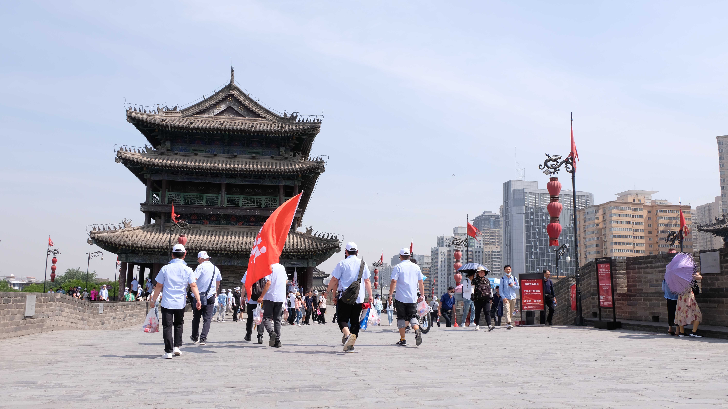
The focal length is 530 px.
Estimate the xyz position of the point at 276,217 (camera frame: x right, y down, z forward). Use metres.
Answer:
(-1.67, 0.24, 10.14)

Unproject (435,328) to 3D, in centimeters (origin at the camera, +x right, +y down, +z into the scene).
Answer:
(196, 340, 1449)

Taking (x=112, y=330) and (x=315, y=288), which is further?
(x=315, y=288)

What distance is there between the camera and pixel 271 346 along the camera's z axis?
9.38 meters

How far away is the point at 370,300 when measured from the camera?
10.4 m

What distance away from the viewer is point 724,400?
459 centimetres

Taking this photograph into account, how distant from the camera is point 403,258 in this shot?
9.44m

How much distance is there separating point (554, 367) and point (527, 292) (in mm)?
10296

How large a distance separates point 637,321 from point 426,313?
7.43 m

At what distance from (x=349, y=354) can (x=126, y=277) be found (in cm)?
2521

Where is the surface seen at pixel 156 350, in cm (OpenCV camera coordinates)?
(-351, 247, 899)

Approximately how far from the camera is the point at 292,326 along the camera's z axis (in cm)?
1853

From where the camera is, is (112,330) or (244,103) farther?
(244,103)

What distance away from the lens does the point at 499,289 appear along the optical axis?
1449 centimetres

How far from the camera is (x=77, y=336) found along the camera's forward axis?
12258mm

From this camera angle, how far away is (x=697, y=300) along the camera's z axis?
42.7 ft

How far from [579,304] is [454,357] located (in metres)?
9.83

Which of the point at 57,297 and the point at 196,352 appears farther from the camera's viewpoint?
the point at 57,297

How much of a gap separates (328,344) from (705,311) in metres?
9.23

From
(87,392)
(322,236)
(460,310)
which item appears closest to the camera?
(87,392)

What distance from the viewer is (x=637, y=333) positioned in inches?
504

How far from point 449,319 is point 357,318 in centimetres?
947

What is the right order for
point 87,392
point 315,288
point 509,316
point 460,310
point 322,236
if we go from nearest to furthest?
1. point 87,392
2. point 509,316
3. point 460,310
4. point 322,236
5. point 315,288
